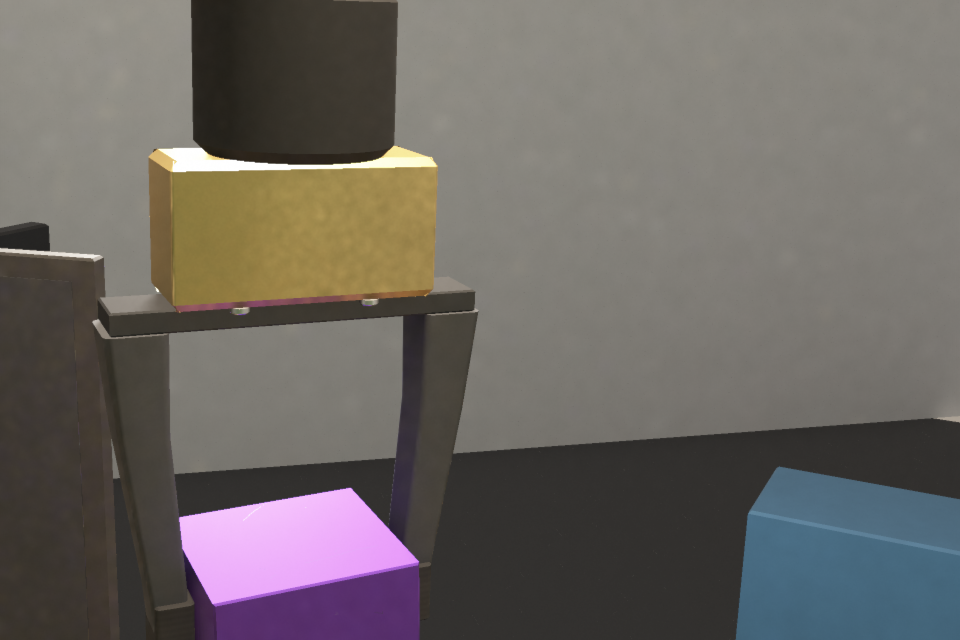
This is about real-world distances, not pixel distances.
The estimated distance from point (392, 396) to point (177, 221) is 12ft.
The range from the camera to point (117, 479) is 12ft.
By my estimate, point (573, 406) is 14ft from the camera.
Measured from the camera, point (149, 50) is 12ft away.
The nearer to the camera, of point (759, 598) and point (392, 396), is point (759, 598).
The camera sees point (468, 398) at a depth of 13ft.
